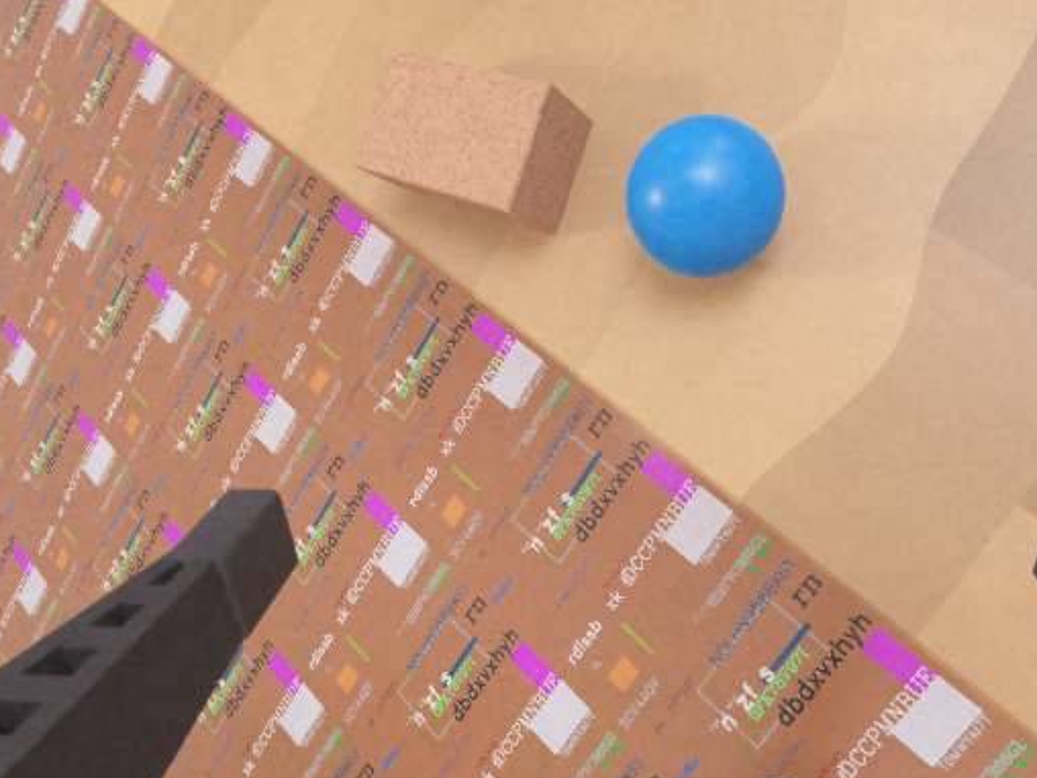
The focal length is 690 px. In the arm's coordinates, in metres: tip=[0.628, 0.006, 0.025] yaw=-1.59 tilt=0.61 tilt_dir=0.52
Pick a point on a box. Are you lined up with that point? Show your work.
Box: pixel (476, 139)
Spot straight below the gripper: (788, 466)
Error right in the picture ≈ -0.086 m
Error up in the picture ≈ 0.096 m
Picture right, in the arm's axes = (cos(yaw), sin(yaw)) = (cos(-1.59), sin(-1.59)) = (-0.019, -1.000)
Picture up, in the arm's axes = (-sin(yaw), cos(yaw)) = (1.000, -0.019)
Move = error right × picture right + error up × picture up = -0.086 × (-0.019, -1.000) + 0.096 × (1.000, -0.019) = (0.098, 0.084) m
Target = tip + move = (0.628, 0.006) + (0.098, 0.084) = (0.726, 0.090) m
Distance to move = √(0.098² + 0.084²) = 0.129 m
Lined up (within 0.02 m)? 0.129 ≥ 0.02, so no
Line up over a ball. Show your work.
Ball: pixel (705, 197)
Spot straight below the gripper: (788, 466)
Error right in the picture ≈ -0.013 m
Error up in the picture ≈ 0.068 m
Picture right, in the arm's axes = (cos(yaw), sin(yaw)) = (cos(-1.59), sin(-1.59)) = (-0.019, -1.000)
Picture up, in the arm's axes = (-sin(yaw), cos(yaw)) = (1.000, -0.019)
Move = error right × picture right + error up × picture up = -0.013 × (-0.019, -1.000) + 0.068 × (1.000, -0.019) = (0.068, 0.012) m
Target = tip + move = (0.628, 0.006) + (0.068, 0.012) = (0.696, 0.018) m
Distance to move = √(0.068² + 0.012²) = 0.069 m
Lined up to begin with (within 0.02 m)? 0.069 ≥ 0.02, so no
